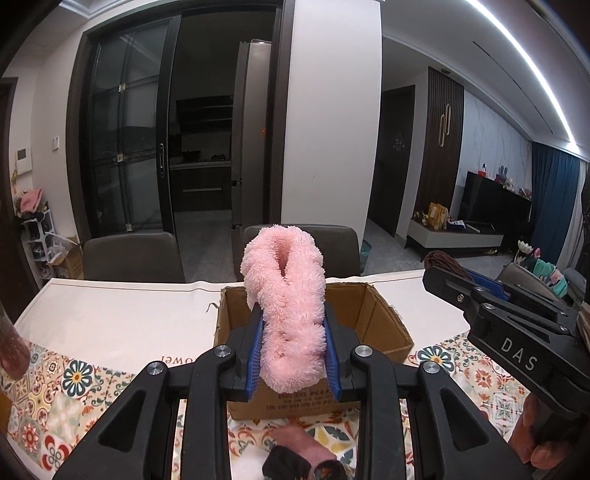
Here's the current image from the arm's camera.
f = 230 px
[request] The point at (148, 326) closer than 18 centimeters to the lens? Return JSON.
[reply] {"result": false}
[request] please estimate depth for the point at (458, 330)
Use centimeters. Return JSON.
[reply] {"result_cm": 43.0}
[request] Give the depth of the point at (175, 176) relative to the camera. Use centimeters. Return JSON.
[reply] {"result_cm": 286.8}
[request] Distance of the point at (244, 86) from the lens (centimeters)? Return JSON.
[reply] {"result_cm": 117.3}
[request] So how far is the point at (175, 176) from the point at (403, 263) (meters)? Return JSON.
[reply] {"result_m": 3.215}
